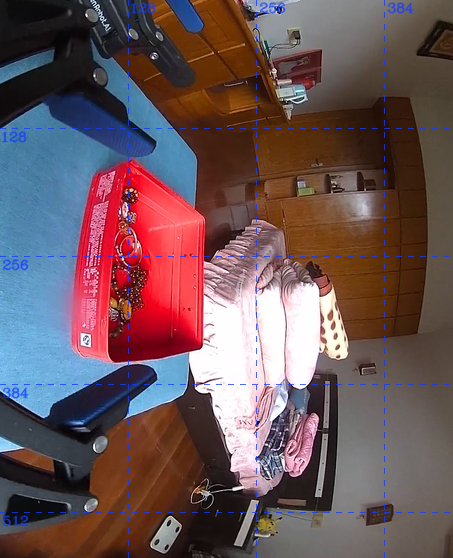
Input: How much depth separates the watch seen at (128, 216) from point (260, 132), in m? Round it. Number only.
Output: 3.2
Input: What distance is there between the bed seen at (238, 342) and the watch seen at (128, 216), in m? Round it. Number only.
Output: 0.8
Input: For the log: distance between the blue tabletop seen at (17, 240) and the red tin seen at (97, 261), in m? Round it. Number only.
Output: 0.1
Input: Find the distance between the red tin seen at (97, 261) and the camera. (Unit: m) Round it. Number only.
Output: 0.3
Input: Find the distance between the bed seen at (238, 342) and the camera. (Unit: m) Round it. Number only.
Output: 1.1
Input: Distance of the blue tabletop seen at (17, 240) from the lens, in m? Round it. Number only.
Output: 0.2
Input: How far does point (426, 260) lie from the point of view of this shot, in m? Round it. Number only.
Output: 2.9
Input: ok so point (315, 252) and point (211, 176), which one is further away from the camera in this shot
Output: point (315, 252)
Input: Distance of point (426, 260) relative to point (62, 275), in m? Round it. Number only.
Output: 4.1
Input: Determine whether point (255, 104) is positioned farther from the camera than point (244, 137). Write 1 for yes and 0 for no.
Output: 0
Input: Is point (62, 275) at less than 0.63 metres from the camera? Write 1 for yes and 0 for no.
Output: 1
